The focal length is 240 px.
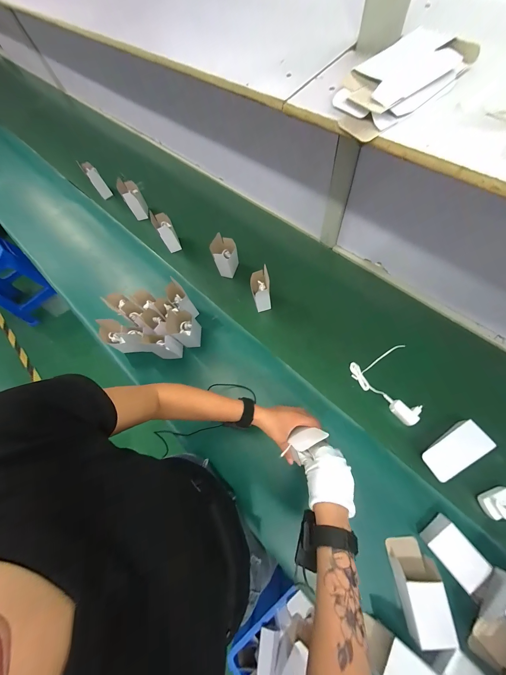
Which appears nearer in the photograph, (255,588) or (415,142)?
(415,142)

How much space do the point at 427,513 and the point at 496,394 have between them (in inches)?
13.15

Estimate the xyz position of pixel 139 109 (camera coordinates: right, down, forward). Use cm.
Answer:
(-52.0, -104.5, 110.5)

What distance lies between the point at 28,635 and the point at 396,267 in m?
0.934

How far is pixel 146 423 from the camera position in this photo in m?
0.662

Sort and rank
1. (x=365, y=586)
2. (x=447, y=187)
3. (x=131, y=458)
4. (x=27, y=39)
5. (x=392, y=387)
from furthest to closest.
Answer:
(x=27, y=39) → (x=392, y=387) → (x=447, y=187) → (x=365, y=586) → (x=131, y=458)

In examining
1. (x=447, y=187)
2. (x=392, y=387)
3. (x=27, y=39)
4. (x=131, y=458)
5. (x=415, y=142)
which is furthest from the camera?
(x=27, y=39)

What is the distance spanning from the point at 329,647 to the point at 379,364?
61.9cm

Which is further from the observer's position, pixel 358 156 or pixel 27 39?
pixel 27 39

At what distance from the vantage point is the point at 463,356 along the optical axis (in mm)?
651

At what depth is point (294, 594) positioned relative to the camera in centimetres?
77.1

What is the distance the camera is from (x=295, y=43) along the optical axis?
0.752 meters

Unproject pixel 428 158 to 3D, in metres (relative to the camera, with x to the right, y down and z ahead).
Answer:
(0.221, -0.225, 0.303)

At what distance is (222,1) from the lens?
2.328ft

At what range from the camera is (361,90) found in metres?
0.343

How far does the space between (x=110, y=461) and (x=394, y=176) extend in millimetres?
764

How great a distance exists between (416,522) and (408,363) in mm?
392

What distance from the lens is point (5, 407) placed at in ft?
0.701

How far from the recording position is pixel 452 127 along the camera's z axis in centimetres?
31.5

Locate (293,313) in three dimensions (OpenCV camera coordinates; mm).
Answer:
(129, -75, 768)

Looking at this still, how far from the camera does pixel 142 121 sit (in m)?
1.165

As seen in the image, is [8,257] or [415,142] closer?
[415,142]

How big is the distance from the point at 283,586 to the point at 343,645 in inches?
28.00
